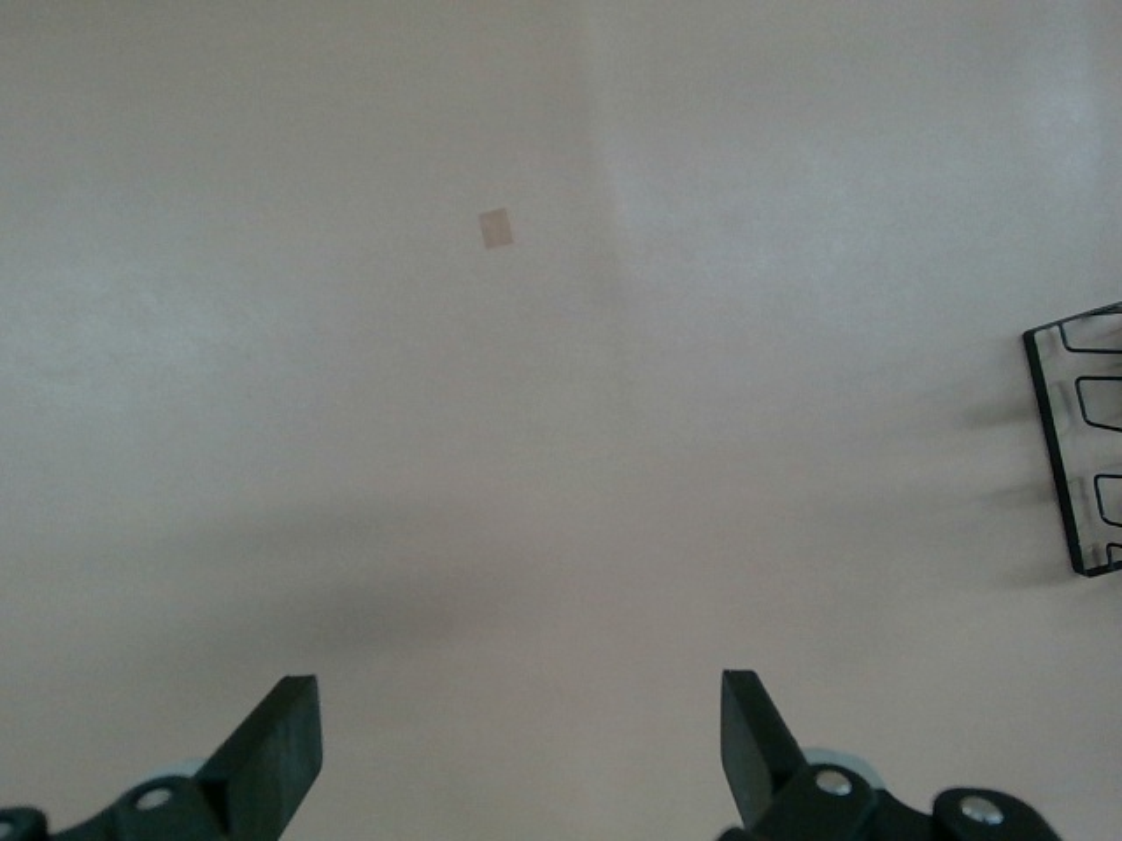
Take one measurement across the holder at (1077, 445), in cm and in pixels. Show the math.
True span ≈ 22.0 cm
Edge pixels: (1072, 318), (1072, 566)
Span in the image = 566 - 318 = 248 px
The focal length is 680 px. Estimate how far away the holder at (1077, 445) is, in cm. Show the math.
Distance from the camera = focal length · true span / span in the image = 680 · 22.0 / 248 = 60.3 cm
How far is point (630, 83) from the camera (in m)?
0.554
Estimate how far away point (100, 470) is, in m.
0.577
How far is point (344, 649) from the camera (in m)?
0.596
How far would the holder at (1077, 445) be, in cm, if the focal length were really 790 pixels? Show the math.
Distance from the camera = focal length · true span / span in the image = 790 · 22.0 / 248 = 70.1 cm
